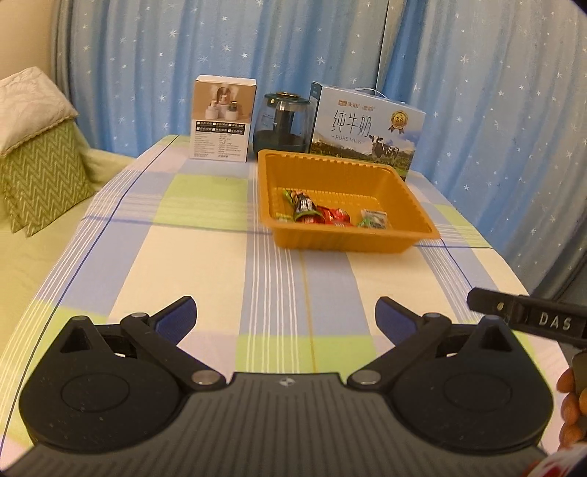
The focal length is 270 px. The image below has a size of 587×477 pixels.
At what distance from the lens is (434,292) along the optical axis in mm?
359

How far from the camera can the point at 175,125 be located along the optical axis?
37.48 inches

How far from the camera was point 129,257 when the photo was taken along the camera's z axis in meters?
0.319

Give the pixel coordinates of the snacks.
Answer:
[332, 215]

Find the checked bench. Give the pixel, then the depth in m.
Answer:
(227, 264), 0.346 m

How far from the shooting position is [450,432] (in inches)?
1.42

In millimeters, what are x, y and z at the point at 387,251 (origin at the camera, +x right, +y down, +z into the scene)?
(161, 31, 415)

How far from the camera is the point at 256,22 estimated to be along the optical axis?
68.7 centimetres

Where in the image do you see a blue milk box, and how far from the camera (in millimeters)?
(367, 128), 590 millimeters

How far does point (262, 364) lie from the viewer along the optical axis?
0.797ft

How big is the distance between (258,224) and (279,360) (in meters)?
0.229

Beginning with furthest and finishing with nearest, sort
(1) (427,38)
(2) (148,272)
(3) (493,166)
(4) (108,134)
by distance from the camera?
(4) (108,134)
(3) (493,166)
(1) (427,38)
(2) (148,272)

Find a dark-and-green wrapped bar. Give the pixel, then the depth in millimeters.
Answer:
[303, 207], 426 millimeters

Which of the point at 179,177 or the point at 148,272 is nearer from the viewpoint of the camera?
the point at 148,272

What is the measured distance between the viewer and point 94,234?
33.6 cm

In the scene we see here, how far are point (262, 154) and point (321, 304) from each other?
0.281 metres

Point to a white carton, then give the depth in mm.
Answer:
(222, 119), 551 mm

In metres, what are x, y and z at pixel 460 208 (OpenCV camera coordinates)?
(0.651, -0.089, 0.869)

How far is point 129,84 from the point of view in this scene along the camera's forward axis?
903mm

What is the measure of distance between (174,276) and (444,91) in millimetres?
888

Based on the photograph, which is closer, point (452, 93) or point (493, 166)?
point (452, 93)

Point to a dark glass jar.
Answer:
(283, 122)

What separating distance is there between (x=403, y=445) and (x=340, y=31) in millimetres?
955
